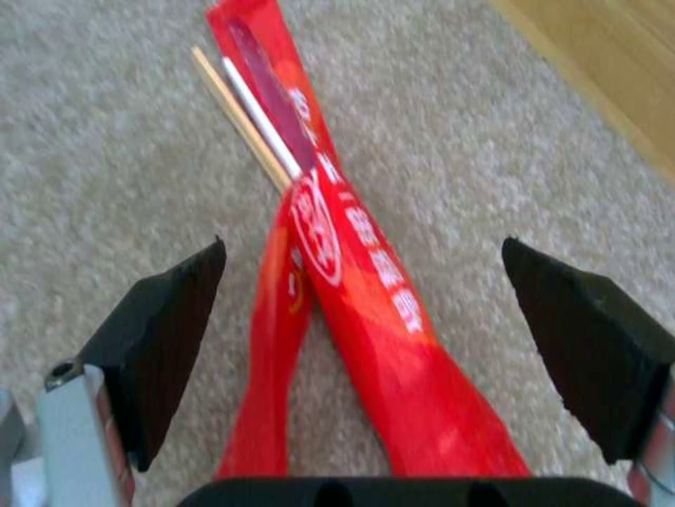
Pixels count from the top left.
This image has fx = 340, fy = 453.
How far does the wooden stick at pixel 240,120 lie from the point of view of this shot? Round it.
Approximately 7 inches.

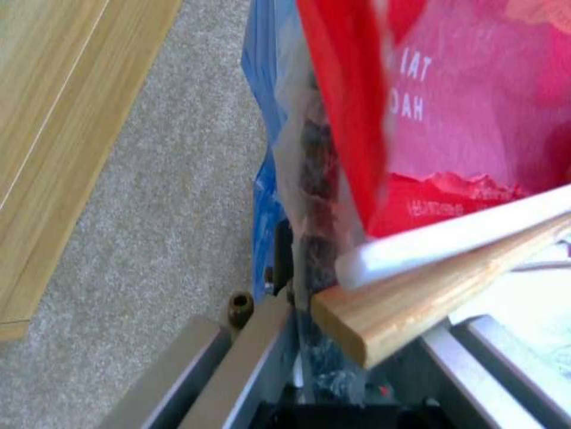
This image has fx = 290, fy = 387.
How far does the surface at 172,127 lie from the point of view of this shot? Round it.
Approximately 15 inches.

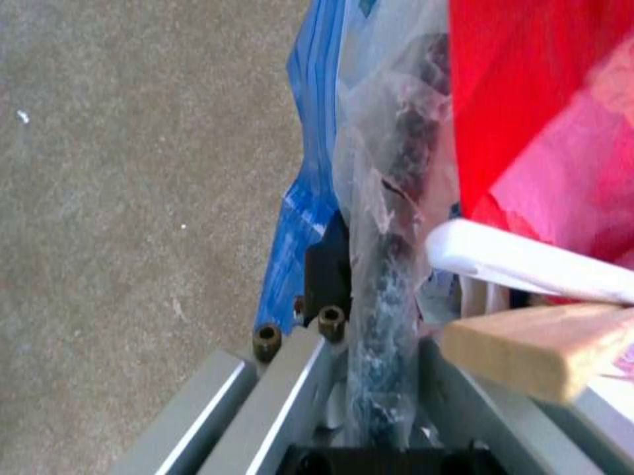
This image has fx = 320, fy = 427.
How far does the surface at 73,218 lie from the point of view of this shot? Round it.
Approximately 16 inches.

